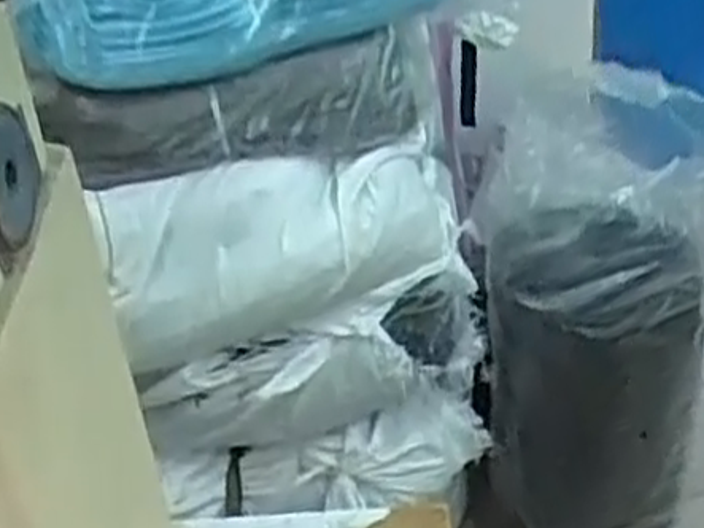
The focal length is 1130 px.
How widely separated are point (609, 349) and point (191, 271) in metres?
0.484

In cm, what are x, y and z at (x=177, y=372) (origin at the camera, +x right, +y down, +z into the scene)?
(-20.2, 12.7, 133.4)

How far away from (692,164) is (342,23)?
1.290 ft

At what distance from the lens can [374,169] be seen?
1.190m

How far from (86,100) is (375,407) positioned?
0.478 meters

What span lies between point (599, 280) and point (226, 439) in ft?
1.631

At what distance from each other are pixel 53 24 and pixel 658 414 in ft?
2.701

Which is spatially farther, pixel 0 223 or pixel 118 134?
pixel 118 134

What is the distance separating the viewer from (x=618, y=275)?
4.030 ft

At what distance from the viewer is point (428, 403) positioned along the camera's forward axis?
1400mm

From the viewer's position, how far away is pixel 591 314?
1279mm

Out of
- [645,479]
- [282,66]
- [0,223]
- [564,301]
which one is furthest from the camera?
[645,479]

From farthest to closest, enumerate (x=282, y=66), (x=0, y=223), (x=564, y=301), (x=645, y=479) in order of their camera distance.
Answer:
(x=645, y=479)
(x=564, y=301)
(x=282, y=66)
(x=0, y=223)

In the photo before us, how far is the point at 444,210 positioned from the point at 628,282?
0.230m

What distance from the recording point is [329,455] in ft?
4.550

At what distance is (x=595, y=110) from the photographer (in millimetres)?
1414

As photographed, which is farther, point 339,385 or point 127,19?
point 339,385

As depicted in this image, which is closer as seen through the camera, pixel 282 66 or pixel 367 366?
pixel 282 66

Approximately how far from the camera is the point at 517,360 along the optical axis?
4.534ft

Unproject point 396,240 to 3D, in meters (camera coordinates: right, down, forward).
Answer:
(0.050, -0.026, 1.260)

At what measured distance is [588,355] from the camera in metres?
1.312

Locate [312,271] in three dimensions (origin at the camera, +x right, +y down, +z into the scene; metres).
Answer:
(-0.043, 0.008, 1.255)

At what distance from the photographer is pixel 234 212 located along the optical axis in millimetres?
1261
